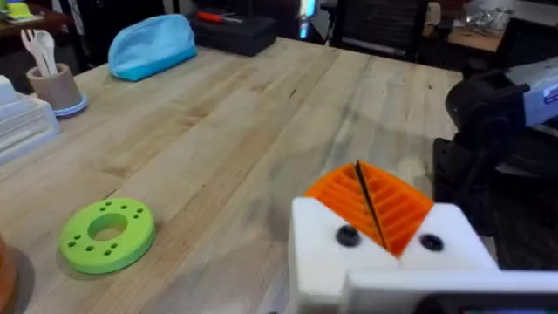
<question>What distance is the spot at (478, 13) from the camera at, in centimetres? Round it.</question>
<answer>185 centimetres.</answer>
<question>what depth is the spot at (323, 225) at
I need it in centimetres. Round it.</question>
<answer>12 centimetres.</answer>
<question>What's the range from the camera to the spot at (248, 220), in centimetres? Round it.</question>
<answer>37 centimetres.</answer>
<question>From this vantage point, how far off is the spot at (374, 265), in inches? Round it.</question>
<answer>4 inches.</answer>
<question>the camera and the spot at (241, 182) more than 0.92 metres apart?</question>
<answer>No.</answer>
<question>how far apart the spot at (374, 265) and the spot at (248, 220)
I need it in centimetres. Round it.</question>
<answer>28 centimetres.</answer>
